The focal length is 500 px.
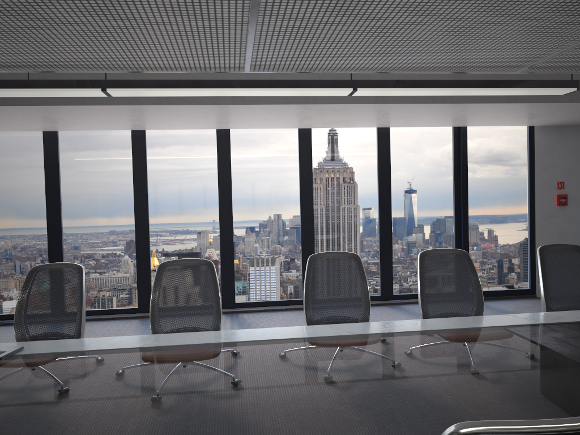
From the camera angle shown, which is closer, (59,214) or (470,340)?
(470,340)

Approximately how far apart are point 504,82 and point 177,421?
3.81 m

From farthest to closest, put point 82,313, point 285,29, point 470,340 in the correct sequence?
point 82,313 > point 470,340 > point 285,29

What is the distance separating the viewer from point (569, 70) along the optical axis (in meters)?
3.05

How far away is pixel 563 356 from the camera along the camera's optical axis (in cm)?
251

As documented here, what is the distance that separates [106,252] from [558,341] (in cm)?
573

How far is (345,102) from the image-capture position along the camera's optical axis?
205 inches

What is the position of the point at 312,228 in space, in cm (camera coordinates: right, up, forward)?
(32, -16, 718)

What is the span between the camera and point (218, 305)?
11.3 feet

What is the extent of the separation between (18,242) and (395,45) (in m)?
6.07

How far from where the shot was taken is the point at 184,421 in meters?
1.88

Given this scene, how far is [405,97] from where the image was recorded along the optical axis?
5.29 meters

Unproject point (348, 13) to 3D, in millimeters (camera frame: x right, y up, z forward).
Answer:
(235, 825, 2036)

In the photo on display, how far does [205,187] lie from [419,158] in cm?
312

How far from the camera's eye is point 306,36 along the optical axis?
230cm

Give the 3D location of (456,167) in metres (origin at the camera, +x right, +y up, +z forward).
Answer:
(2.45, 0.74, 7.40)

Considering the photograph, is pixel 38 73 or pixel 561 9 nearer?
pixel 561 9

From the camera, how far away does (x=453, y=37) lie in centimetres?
237

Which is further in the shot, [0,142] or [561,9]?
[0,142]

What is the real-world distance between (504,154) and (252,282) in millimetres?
4152

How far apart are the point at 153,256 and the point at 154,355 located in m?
4.40

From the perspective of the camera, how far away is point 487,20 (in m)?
2.16

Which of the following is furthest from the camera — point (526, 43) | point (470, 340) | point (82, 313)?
point (82, 313)
